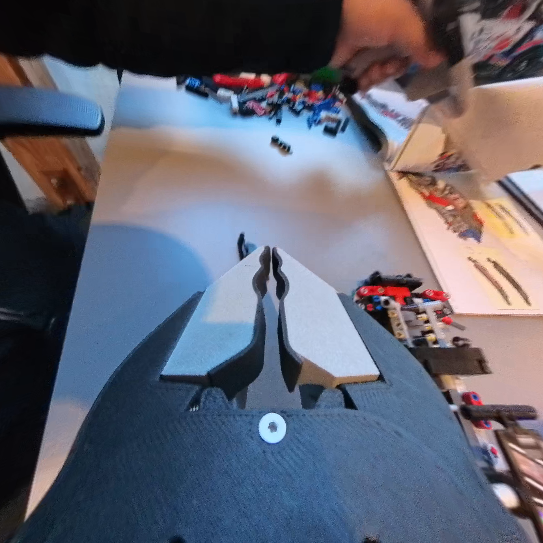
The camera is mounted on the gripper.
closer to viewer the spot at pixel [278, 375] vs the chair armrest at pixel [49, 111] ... the spot at pixel [278, 375]
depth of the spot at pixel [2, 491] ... 17 cm
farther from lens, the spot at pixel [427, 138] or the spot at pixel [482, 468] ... the spot at pixel [427, 138]
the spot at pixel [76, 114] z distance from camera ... 31 cm
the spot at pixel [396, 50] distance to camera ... 26 cm
